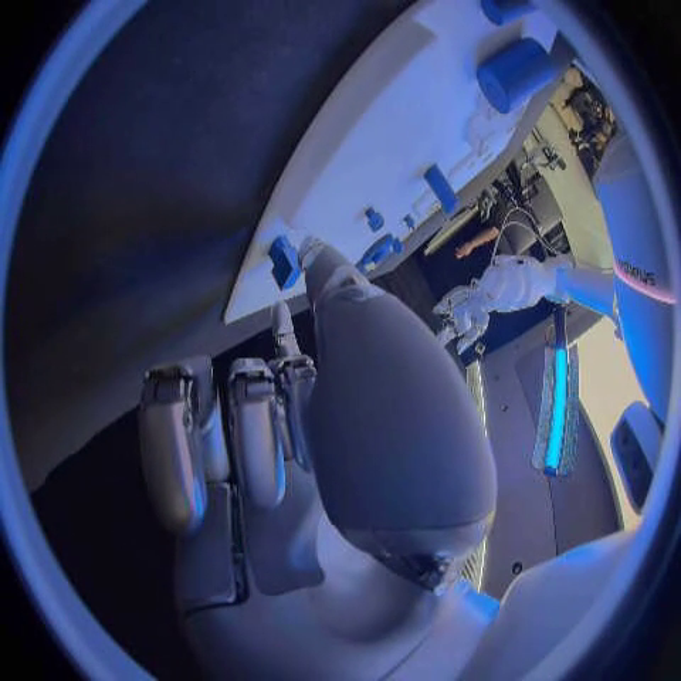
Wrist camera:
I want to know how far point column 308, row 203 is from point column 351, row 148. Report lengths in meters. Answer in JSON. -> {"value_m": 0.032}
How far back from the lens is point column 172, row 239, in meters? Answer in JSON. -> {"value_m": 0.072}
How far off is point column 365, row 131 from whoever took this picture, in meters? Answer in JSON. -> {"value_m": 0.069}
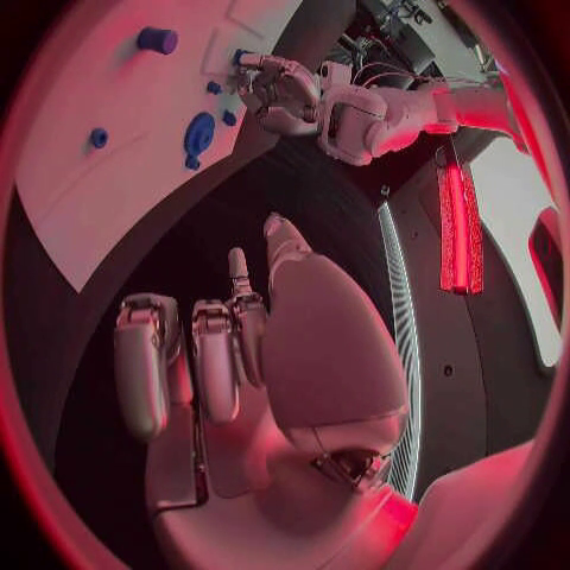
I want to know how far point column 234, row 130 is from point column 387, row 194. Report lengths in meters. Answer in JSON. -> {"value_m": 3.094}
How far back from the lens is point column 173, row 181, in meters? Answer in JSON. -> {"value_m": 0.214}
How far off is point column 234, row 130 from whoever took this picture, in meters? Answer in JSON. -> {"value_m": 0.286}
